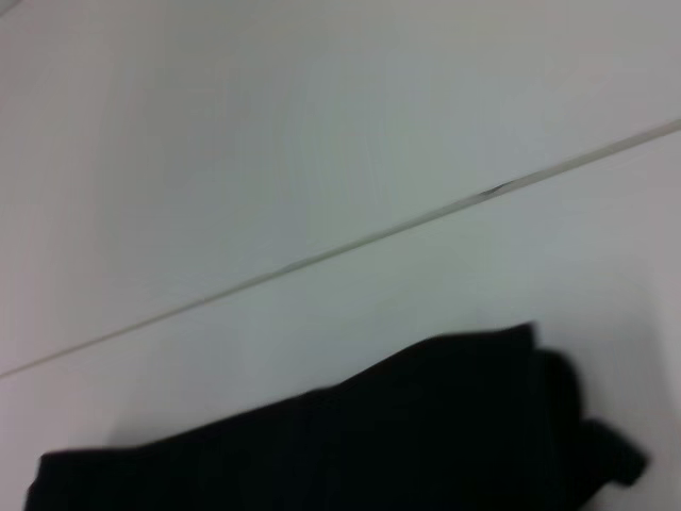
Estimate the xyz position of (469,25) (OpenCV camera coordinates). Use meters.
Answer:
(0.069, -0.131, 0.364)

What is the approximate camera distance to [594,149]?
0.280 meters

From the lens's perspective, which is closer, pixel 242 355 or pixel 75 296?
pixel 242 355

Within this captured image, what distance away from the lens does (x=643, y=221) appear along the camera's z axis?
25.2cm

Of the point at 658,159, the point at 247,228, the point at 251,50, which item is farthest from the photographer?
the point at 251,50

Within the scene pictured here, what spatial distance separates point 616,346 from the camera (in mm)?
235

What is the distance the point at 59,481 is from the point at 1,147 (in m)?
0.443

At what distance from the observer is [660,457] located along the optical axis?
0.212m

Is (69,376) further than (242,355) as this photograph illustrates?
Yes

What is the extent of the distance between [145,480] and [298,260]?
0.134 meters

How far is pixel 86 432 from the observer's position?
1.209 feet

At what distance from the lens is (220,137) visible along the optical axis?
447mm

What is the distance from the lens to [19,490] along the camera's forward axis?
377 mm

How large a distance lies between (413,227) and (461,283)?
0.145ft

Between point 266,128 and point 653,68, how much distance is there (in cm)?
23.2

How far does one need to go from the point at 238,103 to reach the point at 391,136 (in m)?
0.151

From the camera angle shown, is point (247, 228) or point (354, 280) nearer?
point (354, 280)

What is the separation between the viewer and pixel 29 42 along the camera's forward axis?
2.632 ft

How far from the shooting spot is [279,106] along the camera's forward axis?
1.399 feet

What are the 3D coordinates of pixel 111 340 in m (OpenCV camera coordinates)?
(-0.146, 0.051, 0.400)

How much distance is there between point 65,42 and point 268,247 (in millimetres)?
511

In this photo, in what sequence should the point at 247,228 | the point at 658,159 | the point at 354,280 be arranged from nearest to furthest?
the point at 658,159 < the point at 354,280 < the point at 247,228

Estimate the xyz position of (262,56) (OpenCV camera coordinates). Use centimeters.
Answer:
(-6.2, -14.6, 47.0)
